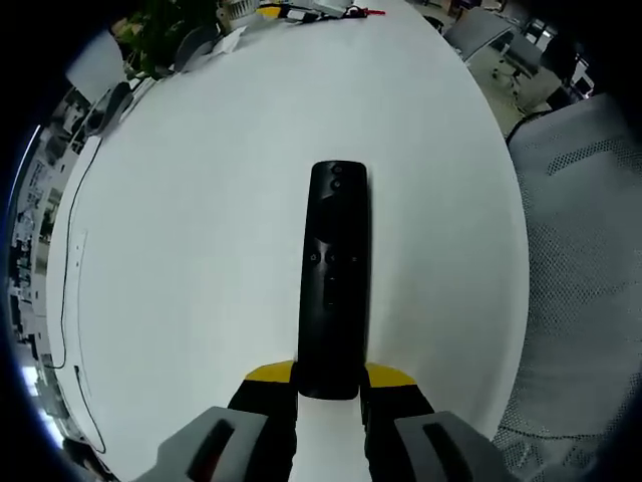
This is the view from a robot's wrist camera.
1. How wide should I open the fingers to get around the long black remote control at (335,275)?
Around 3 centimetres across.
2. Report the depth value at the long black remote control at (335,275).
Maybe 11 centimetres.
